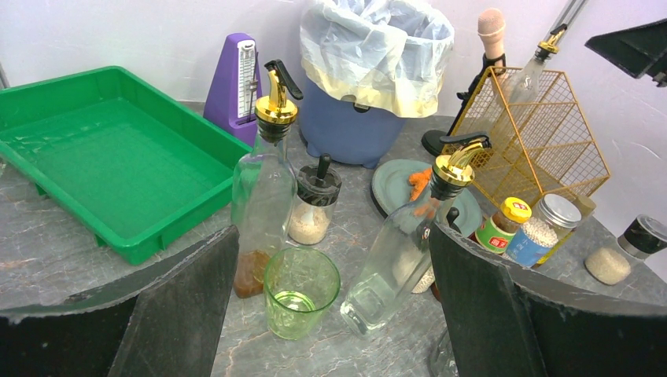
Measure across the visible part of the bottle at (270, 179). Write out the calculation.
True size ≈ 5.9 cm
Endpoints: (234, 177), (296, 181)
Apparent size = sqrt((296 - 234)^2 + (181 - 177)^2) = 62 px
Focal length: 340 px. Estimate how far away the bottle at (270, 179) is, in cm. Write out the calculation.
Depth = focal length * true size / apparent size = 340 * 5.9 / 62 = 32.4 cm
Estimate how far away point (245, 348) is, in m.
0.385
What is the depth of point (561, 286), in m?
0.083
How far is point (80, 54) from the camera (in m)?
0.600
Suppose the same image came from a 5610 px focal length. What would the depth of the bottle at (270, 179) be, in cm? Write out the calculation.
Depth = focal length * true size / apparent size = 5610 * 5.9 / 62 = 533.9 cm
